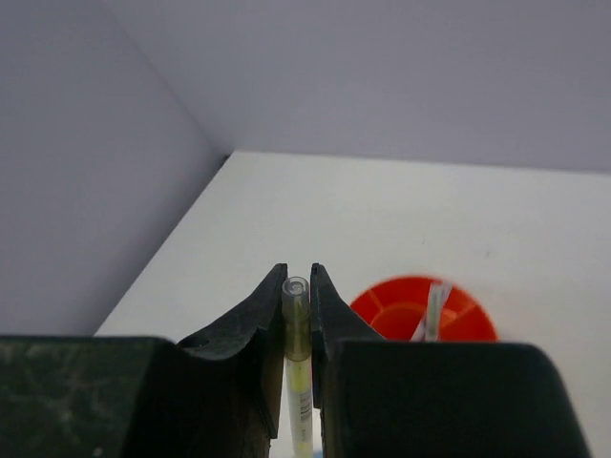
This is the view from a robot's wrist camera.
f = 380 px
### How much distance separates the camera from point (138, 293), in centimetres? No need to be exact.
68 cm

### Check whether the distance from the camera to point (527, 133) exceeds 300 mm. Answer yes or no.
yes

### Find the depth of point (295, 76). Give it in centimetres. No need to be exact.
57 cm

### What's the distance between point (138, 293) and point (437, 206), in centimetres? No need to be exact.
54 cm

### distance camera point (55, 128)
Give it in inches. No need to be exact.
24 in

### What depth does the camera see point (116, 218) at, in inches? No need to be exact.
28 in

